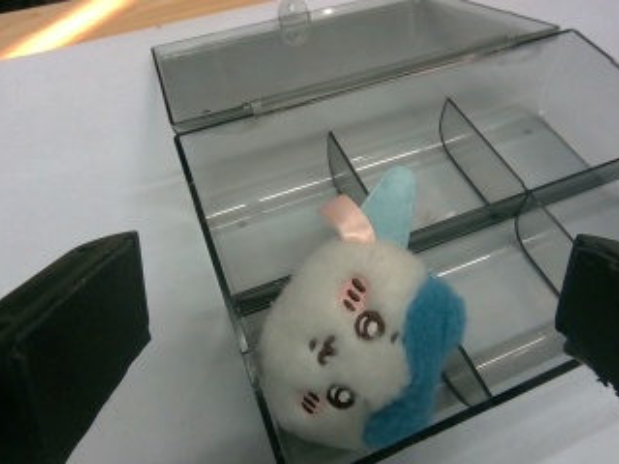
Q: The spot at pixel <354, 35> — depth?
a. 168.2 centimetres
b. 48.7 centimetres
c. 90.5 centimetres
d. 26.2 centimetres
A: d
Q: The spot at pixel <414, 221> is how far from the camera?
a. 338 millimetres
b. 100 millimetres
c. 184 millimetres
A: c
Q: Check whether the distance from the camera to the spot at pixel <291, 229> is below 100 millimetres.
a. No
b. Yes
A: a
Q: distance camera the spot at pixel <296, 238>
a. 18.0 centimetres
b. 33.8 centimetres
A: a
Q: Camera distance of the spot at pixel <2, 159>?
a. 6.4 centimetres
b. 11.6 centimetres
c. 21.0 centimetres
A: c
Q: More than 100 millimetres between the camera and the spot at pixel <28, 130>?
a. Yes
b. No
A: a
